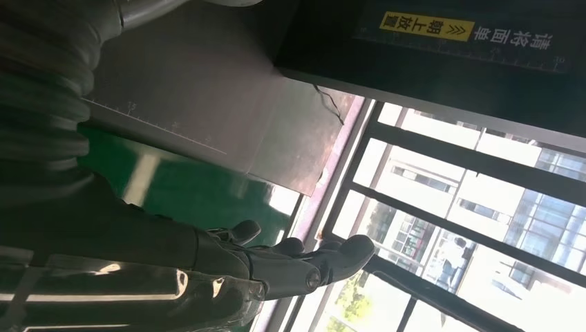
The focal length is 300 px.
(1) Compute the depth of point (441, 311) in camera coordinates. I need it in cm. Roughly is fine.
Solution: 247 cm
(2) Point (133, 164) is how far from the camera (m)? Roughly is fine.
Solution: 0.30 m
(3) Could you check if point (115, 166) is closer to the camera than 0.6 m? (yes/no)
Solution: Yes
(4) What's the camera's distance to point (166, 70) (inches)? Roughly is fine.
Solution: 10 in
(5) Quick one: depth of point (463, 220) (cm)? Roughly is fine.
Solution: 267 cm
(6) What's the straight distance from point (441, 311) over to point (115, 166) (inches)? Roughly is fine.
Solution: 113 in
